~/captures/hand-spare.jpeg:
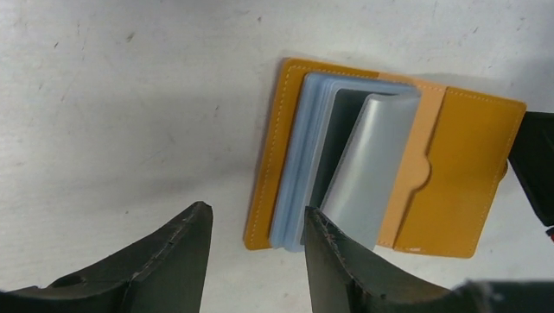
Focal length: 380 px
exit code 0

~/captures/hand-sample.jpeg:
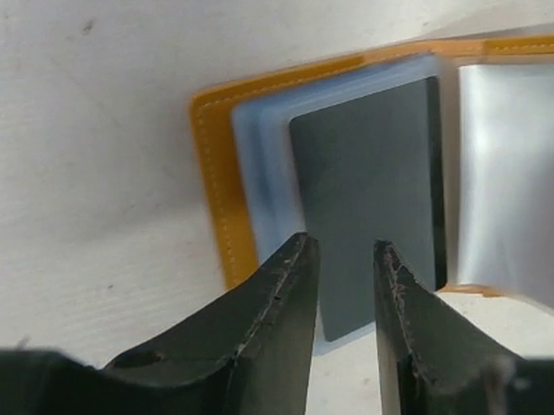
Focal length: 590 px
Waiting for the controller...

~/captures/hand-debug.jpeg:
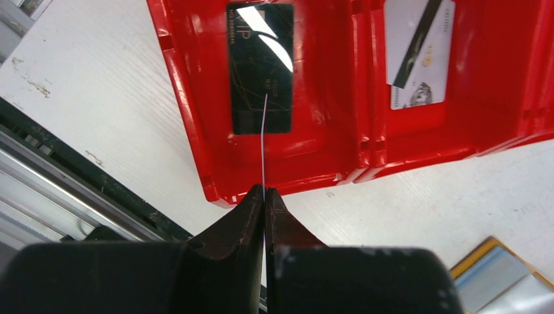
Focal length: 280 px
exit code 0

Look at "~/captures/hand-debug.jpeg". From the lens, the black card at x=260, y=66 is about 24 cm away.
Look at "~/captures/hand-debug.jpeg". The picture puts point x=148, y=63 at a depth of 23 cm.
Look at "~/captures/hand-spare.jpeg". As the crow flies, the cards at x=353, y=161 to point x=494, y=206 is 17 cm.
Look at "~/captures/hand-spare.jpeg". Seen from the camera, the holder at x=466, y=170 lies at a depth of 23 cm.
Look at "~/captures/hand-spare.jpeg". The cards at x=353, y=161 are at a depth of 19 cm.
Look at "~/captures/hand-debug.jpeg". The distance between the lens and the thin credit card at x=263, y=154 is 27 cm.
